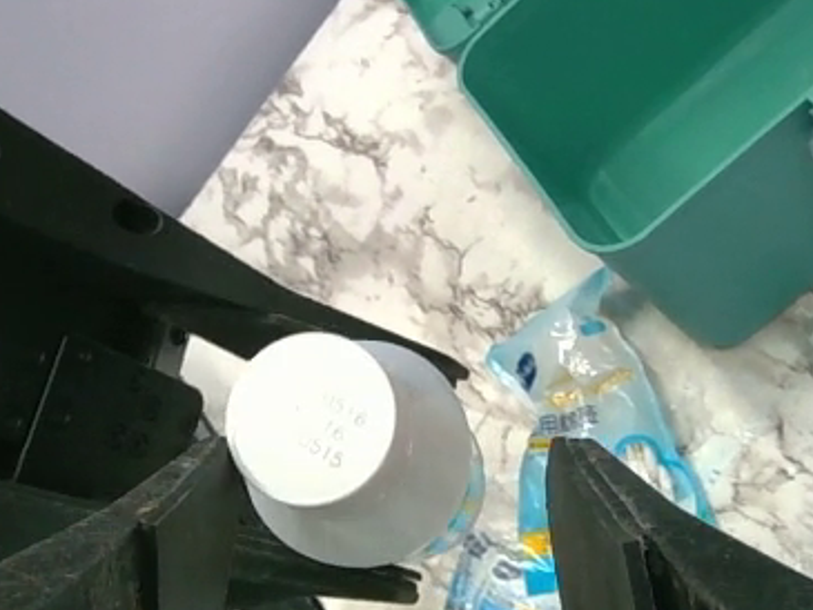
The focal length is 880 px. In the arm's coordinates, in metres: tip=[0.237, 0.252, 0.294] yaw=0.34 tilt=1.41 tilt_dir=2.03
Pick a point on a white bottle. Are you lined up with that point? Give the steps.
White bottle: at (353, 446)
Going straight down, the gripper lands at: (393, 452)
Offset right in the picture ≈ 0.000 m
Offset up in the picture ≈ -0.003 m
Picture right, in the arm's axes = (cos(yaw), sin(yaw)) = (cos(0.34), sin(0.34)) = (0.943, 0.333)
Picture up, in the arm's axes = (-sin(yaw), cos(yaw)) = (-0.333, 0.943)
Move = offset right × picture right + offset up × picture up = 0.000 × (0.943, 0.333) + (-0.003) × (-0.333, 0.943) = (0.001, -0.003) m
New position = tip + move = (0.237, 0.252) + (0.001, -0.003) = (0.238, 0.249) m
Distance to move = √(0.001² + (-0.003)²) = 0.003 m
Lined up (within 0.02 m)? 0.003 < 0.02, so yes
